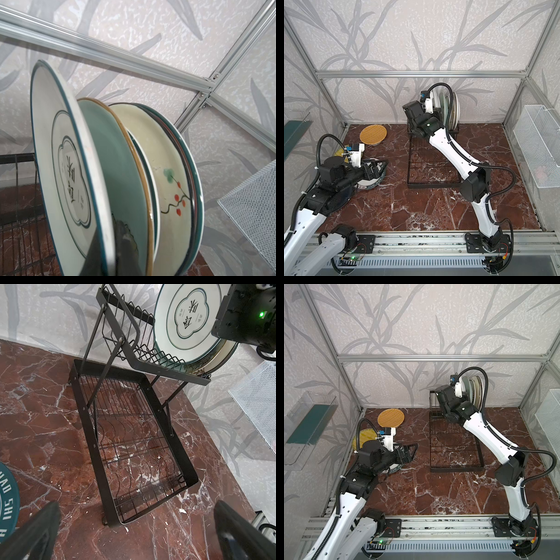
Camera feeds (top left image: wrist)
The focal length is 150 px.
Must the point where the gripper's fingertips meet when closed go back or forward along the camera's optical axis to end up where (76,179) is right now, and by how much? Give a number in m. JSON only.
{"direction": "forward", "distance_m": 0.046}

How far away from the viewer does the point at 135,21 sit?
32.3 centimetres

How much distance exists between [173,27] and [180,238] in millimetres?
402

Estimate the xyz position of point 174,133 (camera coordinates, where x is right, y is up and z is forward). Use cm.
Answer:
(3.0, 0.3, 14.4)

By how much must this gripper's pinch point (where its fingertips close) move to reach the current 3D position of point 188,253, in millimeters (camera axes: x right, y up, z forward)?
(54, -31, 34)

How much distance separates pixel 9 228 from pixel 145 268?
1.327 feet

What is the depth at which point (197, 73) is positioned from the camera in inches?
20.75

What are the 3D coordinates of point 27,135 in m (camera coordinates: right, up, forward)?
(-0.283, 0.006, 0.351)

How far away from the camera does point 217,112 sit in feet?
1.906

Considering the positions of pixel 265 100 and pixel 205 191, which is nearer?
pixel 265 100

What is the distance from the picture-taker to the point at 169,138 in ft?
0.466

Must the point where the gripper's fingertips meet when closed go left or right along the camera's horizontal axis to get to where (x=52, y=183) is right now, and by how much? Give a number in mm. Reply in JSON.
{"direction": "left", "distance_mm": 95}

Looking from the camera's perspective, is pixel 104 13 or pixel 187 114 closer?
pixel 104 13

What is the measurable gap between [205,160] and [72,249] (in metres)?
0.553

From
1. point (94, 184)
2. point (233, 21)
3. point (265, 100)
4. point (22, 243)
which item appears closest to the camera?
point (94, 184)

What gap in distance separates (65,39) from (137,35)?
0.166m

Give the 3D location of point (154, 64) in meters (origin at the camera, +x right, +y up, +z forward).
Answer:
(0.034, 0.156, 0.370)

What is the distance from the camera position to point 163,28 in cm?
36.8

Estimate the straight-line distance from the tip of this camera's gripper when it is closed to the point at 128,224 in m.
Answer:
0.014

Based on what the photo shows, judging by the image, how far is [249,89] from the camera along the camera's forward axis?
0.520 metres

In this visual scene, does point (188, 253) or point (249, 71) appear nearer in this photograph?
point (188, 253)

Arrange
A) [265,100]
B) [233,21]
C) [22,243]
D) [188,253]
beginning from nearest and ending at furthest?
[188,253], [22,243], [233,21], [265,100]

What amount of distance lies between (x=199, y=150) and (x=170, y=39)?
0.380 metres

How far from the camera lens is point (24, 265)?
0.970ft

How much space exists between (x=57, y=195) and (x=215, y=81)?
0.555 meters

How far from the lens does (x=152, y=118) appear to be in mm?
153

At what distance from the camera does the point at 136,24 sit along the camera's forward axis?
1.076 ft
